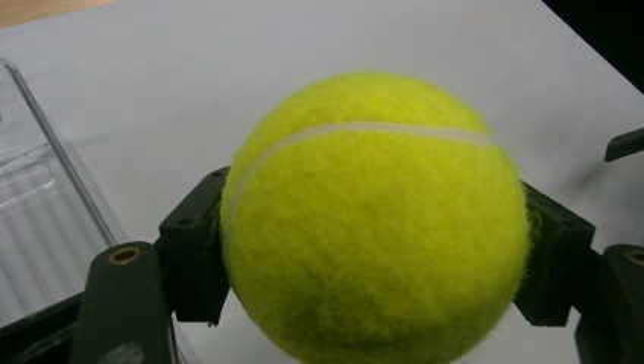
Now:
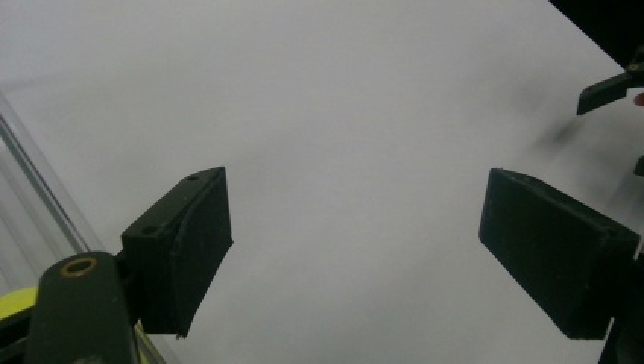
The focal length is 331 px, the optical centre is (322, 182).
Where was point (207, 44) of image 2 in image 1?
[246, 96]
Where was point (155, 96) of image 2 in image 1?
[200, 147]
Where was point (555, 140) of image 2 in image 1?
[580, 182]
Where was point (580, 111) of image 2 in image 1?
[608, 158]
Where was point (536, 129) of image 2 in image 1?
[559, 173]
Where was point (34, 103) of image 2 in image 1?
[100, 156]
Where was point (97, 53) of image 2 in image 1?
[151, 108]
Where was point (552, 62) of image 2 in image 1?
[579, 102]
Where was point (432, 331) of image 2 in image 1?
out of view
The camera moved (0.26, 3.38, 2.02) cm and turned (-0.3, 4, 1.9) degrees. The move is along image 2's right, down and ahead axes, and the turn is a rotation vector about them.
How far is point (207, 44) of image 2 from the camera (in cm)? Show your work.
Match in image 1: (246, 96)
Lens distortion: small
Corrected for the turn = (246, 96) rotated by (0.3, -4, -1.9) degrees = (218, 95)
Disparity in y = 95 - 44 = 51 px
Pixels from centre = 95 - 182 = -87 px
Depth = (focal length × move down - pixels from centre × move ahead) / disparity = (331 × 3.38 - (-87) × 2.02) / 51 = (1118.78 - (-175.74)) / 51 = 1294.52 / 51 = 25.4 cm
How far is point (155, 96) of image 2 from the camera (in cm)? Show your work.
Match in image 1: (200, 147)
Lens distortion: small
Corrected for the turn = (200, 147) rotated by (0.3, -4, -1.9) degrees = (172, 149)
Disparity in y = 149 - 96 = 53 px
Pixels from centre = 149 - 182 = -33 px
Depth = (focal length × move down - pixels from centre × move ahead) / disparity = (331 × 3.38 - (-33) × 2.02) / 53 = (1118.78 - (-66.66)) / 53 = 1185.44 / 53 = 22.4 cm
